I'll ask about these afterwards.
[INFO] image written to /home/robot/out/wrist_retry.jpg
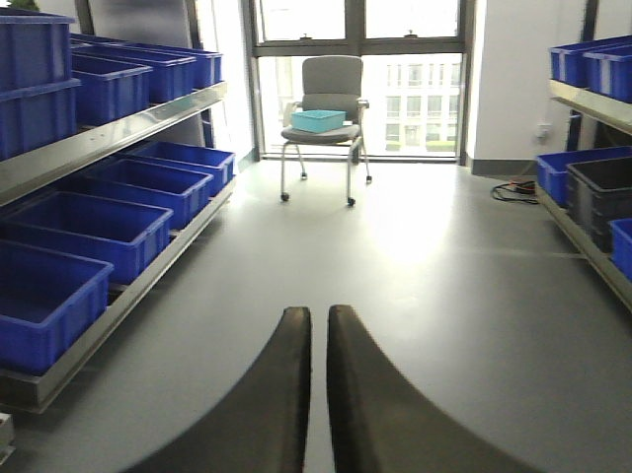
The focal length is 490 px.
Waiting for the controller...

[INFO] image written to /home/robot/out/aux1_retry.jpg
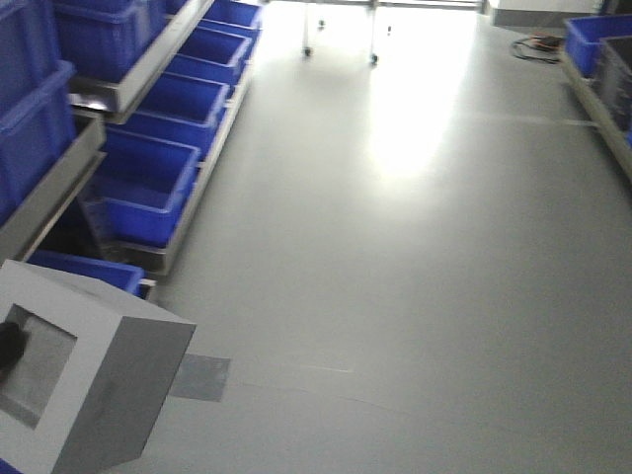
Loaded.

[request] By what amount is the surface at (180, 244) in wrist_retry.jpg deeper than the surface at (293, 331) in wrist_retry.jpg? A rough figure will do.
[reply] 6 ft
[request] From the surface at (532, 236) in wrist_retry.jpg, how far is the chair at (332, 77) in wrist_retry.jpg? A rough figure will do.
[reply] 5 ft
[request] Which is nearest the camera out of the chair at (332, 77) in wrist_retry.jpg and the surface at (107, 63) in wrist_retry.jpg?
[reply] The surface at (107, 63) in wrist_retry.jpg
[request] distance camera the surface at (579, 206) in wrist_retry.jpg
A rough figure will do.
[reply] 6 ft
